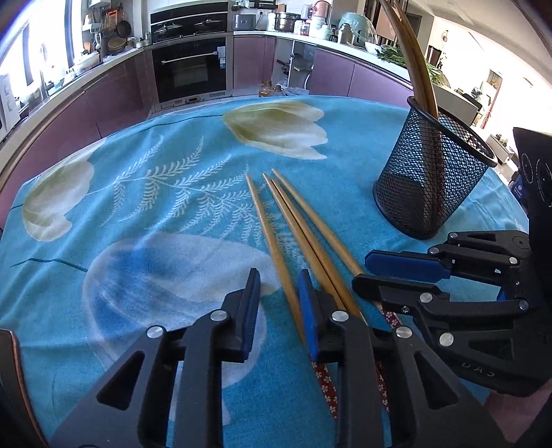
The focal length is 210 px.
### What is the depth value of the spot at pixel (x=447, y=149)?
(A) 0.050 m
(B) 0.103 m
(B) 0.103 m

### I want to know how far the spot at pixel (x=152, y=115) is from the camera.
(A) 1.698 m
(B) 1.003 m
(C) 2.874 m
(A) 1.698 m

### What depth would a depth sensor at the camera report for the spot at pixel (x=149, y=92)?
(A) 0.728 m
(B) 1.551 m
(B) 1.551 m

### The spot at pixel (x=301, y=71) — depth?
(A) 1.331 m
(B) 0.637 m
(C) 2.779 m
(A) 1.331 m

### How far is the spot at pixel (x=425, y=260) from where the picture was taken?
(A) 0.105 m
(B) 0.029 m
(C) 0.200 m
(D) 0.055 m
(A) 0.105 m

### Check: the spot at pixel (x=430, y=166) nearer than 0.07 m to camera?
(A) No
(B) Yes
(A) No

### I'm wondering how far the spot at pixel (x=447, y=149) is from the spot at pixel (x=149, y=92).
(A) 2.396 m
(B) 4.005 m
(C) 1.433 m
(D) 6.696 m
(A) 2.396 m

